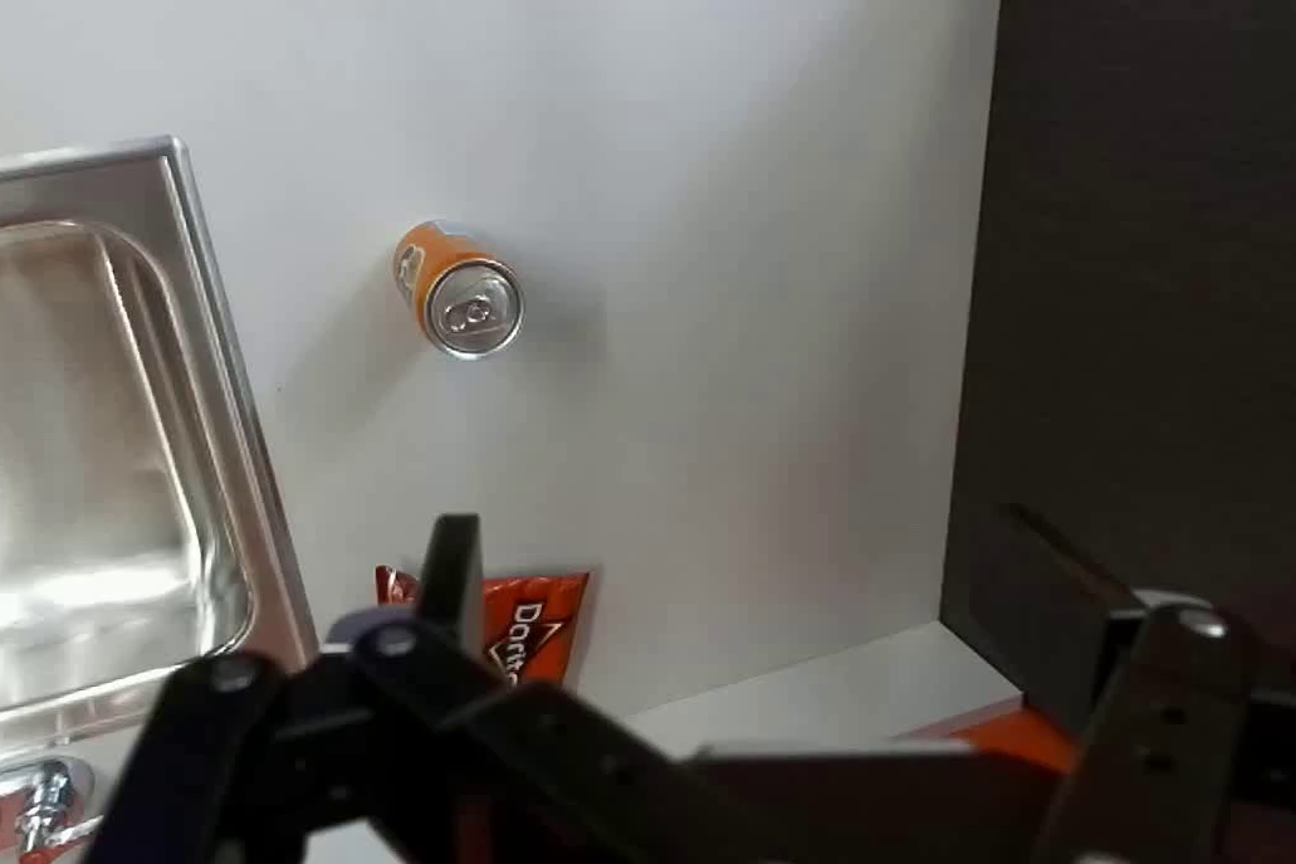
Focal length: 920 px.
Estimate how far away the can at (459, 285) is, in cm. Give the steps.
True size ≈ 5.3 cm
Edge pixels: (412, 311), (503, 263)
Size in the image = √((503 - 412)² + (311 - 263)²) = 103 px
Distance from the camera = focal length · true size / size in the image = 920 · 5.3 / 103 = 47.3 cm
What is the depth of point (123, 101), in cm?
47.8
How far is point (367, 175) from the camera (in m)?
0.527
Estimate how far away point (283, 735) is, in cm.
10.3
